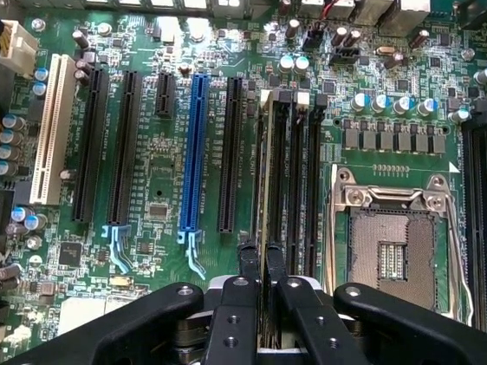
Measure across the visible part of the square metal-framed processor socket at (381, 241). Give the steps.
True span ≈ 7.6 cm
Endpoints: (325, 236), (459, 248)
Apparent span = √((459 − 325)² + (248 − 236)²) = 135 px
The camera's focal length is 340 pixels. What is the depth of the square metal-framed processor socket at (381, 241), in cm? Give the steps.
Depth = focal length × true span ÷ apparent span = 340 × 7.6 ÷ 135 = 19.1 cm
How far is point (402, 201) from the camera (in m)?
0.197
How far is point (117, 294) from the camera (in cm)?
19.0
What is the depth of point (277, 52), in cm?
21.3
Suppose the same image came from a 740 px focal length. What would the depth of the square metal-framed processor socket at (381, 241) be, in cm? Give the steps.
Depth = focal length × true span ÷ apparent span = 740 × 7.6 ÷ 135 = 41.7 cm
